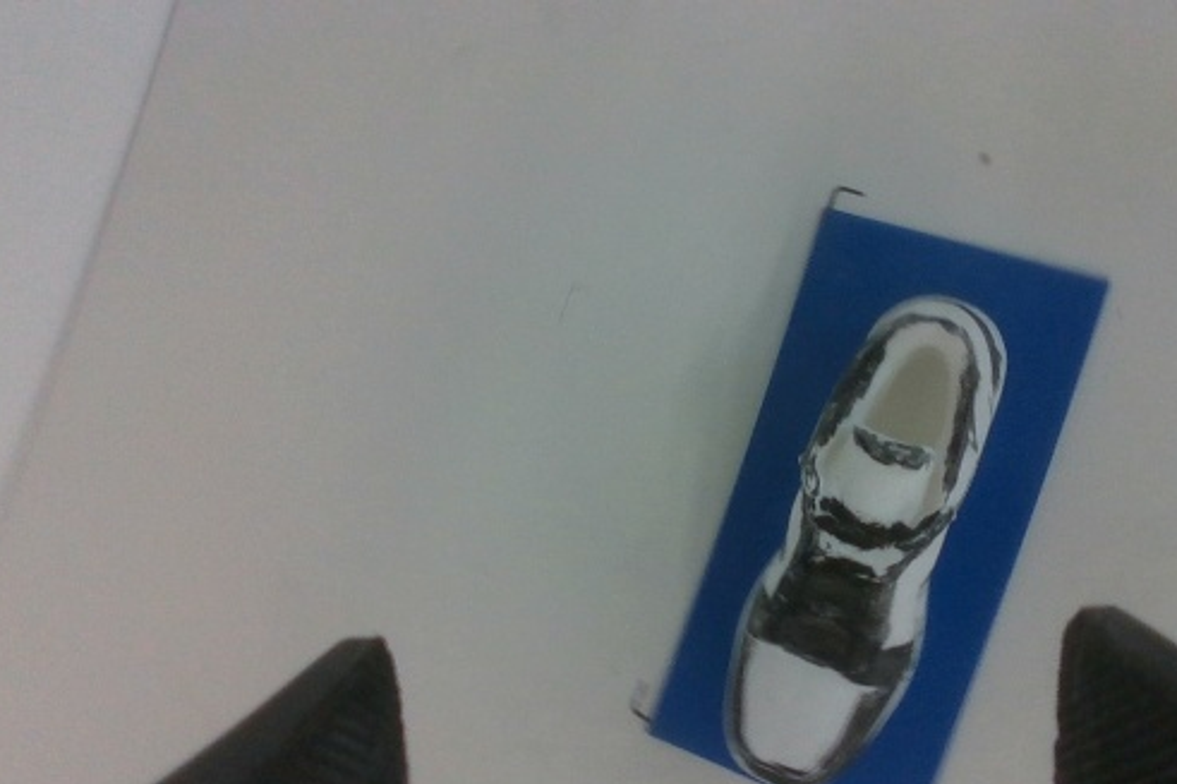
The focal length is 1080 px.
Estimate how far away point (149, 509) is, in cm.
45.5
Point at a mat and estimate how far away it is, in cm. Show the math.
Location: (1043, 411)
Opposite edges: (742, 466), (1012, 566)
Size in the image = √((1012 − 742)² + (566 − 466)²) = 288 px
True size ≈ 9.7 cm
Distance = focal length × true size ÷ size in the image = 1080 × 9.7 ÷ 288 = 36.4 cm
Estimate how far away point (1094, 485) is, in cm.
35.1
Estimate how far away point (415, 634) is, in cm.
41.5
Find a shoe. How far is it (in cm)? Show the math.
Location: (868, 552)
Opposite edges: (790, 518), (933, 566)
Size in the image = √((933 − 790)² + (566 − 518)²) = 151 px
True size ≈ 4.5 cm
Distance = focal length × true size ÷ size in the image = 1080 × 4.5 ÷ 151 = 32.2 cm
